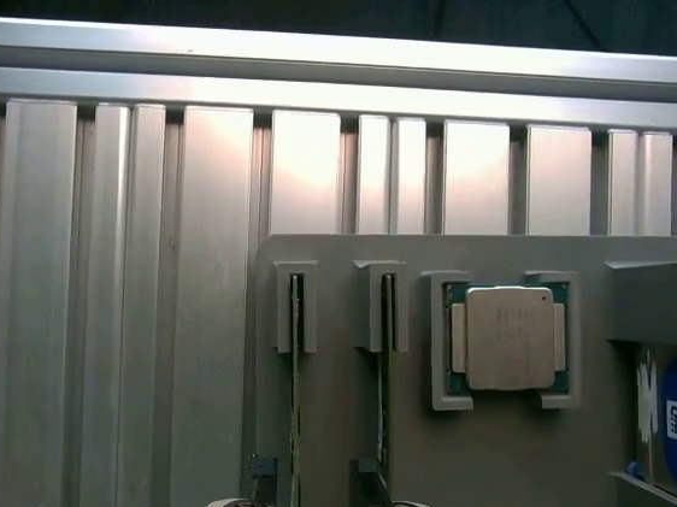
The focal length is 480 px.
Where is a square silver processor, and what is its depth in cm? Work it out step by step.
Position in the image: (510, 319)
Opposite edges: (510, 287), (510, 389)
Size in the image = 389 - 287 = 102 px
Real size: about 4.3 cm
Depth = focal length * real size / size in the image = 480 * 4.3 / 102 = 20.2 cm
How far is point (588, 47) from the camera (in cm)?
113.3
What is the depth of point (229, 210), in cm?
21.4
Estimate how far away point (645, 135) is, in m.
0.22
